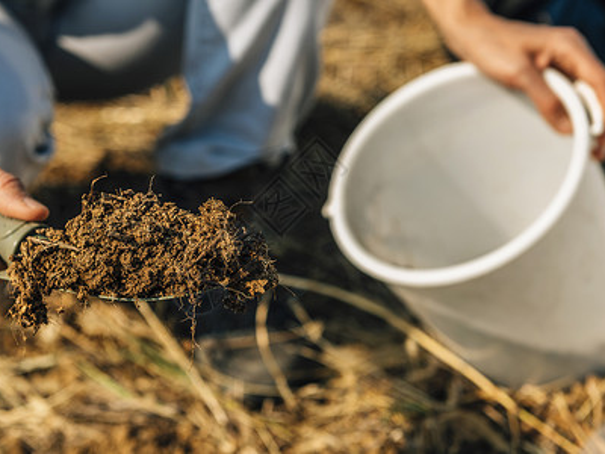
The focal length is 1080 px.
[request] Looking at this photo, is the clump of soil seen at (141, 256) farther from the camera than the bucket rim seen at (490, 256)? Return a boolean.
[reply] False
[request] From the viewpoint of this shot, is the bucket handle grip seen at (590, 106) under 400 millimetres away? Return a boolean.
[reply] False
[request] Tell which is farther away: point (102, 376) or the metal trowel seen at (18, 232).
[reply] Point (102, 376).
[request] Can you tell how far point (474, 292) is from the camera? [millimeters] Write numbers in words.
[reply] Eight hundred ninety-six millimetres.
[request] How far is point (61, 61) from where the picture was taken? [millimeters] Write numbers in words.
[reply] One thousand fifty-five millimetres.
